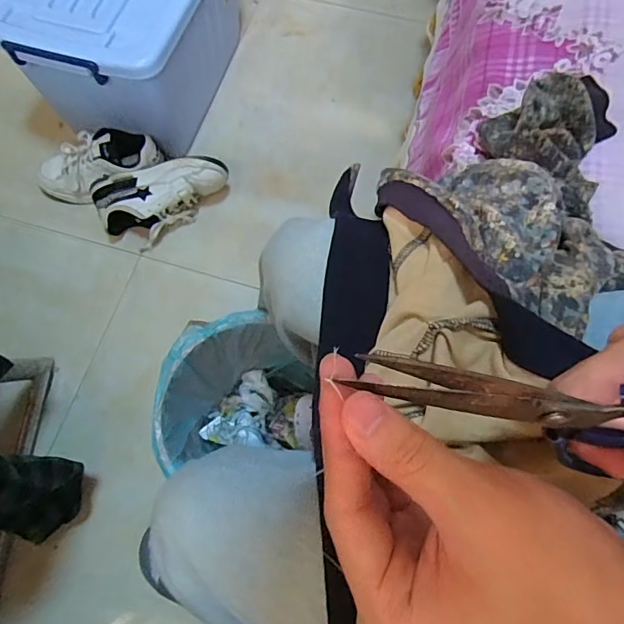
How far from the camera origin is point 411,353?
0.327m

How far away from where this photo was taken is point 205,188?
3.150 feet

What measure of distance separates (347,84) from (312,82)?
8.3 cm

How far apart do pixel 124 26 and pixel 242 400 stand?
0.654m

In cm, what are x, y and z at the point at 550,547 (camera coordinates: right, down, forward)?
(7.1, 7.0, 14.3)

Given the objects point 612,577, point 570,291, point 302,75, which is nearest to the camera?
point 612,577

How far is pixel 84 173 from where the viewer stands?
0.954m

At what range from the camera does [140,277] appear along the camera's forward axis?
96.4cm

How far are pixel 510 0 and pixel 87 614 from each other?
1113 mm

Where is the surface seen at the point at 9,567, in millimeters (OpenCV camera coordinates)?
(-491, 414, 785)

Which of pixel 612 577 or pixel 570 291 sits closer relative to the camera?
pixel 612 577

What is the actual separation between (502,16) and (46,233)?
2.998ft

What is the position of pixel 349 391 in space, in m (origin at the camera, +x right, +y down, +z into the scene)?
(0.014, 0.029, 0.175)

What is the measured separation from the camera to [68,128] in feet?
3.520

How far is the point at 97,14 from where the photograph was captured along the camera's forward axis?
2.635 ft

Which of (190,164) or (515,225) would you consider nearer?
(515,225)

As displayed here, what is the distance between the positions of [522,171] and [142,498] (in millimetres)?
775

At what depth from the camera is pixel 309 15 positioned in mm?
1194

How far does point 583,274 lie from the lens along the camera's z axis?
1.118 feet

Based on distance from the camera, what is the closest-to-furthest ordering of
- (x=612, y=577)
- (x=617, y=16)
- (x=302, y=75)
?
(x=612, y=577)
(x=617, y=16)
(x=302, y=75)

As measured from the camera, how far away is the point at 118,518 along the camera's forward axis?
826 millimetres

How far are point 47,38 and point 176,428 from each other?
0.665 m

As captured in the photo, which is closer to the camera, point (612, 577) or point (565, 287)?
point (612, 577)
